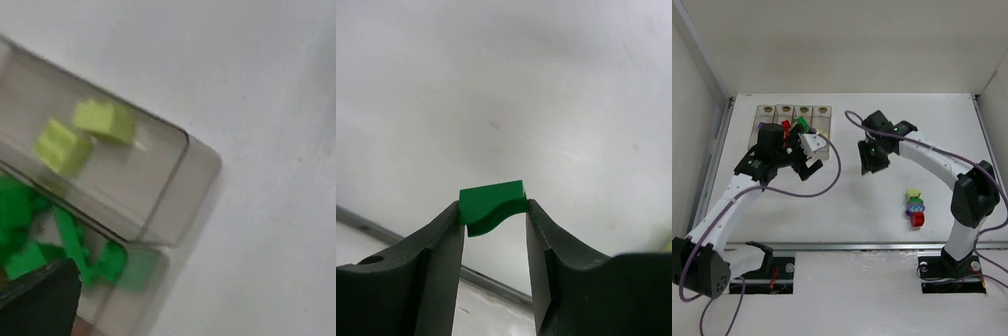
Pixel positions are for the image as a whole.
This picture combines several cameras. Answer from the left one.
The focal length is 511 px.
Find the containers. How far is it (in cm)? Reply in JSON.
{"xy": [177, 184], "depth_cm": 32.1}
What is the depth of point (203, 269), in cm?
35.9
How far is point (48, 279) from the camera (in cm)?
12.9
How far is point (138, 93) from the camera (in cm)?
39.1
